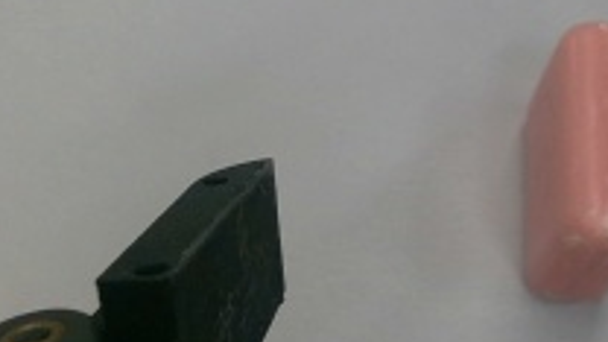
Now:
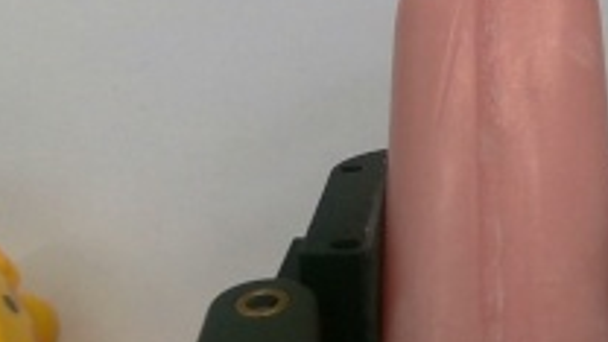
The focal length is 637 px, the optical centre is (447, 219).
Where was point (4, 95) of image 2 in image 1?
out of view
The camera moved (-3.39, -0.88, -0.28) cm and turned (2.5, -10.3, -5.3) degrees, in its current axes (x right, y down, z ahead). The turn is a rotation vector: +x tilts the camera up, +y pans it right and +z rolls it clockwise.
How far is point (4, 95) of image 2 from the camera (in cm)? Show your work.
Match in image 1: out of view, so can't triangulate
Estimated depth ≈ 25.5 cm
